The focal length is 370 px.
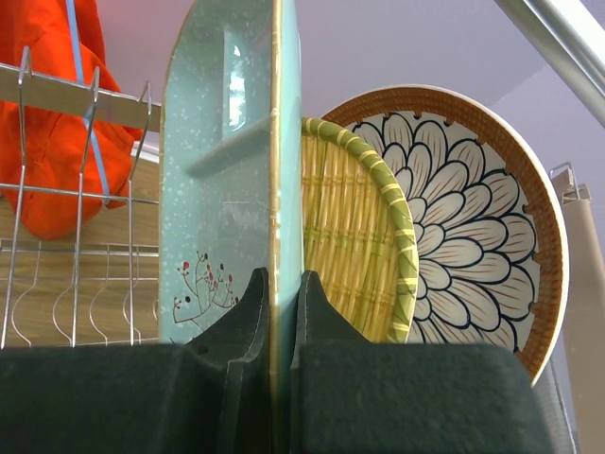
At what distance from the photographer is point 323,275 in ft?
0.634

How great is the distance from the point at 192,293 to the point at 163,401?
17.8 centimetres

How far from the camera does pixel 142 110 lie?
0.243 meters

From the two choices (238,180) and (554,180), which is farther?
(554,180)

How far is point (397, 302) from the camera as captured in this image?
156 mm

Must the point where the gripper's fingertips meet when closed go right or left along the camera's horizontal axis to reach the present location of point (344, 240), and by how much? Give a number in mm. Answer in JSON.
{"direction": "right", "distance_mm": 26}

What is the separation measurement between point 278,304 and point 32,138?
0.313 m

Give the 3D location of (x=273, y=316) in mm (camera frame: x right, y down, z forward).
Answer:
(-8, 24, 100)

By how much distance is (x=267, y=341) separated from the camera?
3.63 inches

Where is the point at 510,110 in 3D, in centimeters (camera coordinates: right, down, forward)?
(33.1, -19.1, 59.2)

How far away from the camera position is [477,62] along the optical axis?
549 millimetres

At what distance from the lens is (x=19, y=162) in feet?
1.090

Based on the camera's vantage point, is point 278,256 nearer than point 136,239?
Yes

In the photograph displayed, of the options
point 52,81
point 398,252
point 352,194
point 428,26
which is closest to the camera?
point 398,252

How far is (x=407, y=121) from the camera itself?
0.713 feet

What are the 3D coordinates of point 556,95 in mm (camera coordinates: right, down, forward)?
(368, -196, 536)

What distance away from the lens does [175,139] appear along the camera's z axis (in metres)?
0.212

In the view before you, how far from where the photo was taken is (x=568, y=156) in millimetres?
499

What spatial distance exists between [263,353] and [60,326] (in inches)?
19.71

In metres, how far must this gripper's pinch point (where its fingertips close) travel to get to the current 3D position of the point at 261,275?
0.020

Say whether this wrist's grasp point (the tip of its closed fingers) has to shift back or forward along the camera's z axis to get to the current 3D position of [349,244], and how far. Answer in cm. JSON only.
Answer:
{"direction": "forward", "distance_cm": 3.5}

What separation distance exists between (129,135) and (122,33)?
0.268 metres

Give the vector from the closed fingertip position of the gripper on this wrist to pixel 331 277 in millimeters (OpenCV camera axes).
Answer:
(19, 5, 41)

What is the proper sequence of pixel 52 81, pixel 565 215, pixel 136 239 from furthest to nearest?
pixel 136 239, pixel 565 215, pixel 52 81

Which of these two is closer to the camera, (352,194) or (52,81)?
(352,194)

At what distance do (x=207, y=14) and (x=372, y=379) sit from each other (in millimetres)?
191

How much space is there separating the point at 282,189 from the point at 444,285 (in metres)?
0.130
